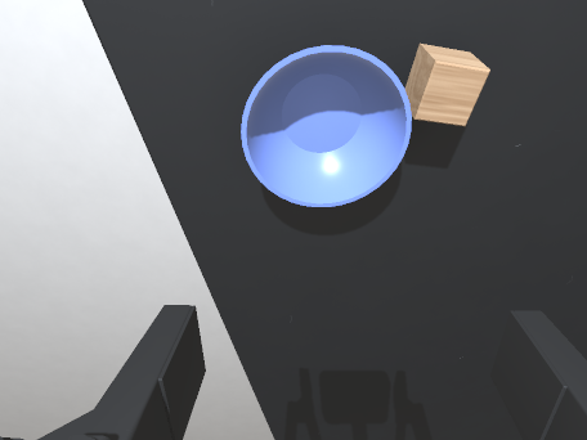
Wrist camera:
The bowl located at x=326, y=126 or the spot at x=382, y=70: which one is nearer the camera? the spot at x=382, y=70
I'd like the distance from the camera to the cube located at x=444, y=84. 226 mm
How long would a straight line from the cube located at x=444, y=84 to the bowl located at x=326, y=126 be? 76 mm
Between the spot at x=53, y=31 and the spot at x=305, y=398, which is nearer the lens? the spot at x=305, y=398
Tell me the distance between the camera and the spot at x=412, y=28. 240 mm
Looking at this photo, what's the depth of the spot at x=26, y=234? 1136 mm
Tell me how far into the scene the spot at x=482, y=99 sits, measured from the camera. 266 mm
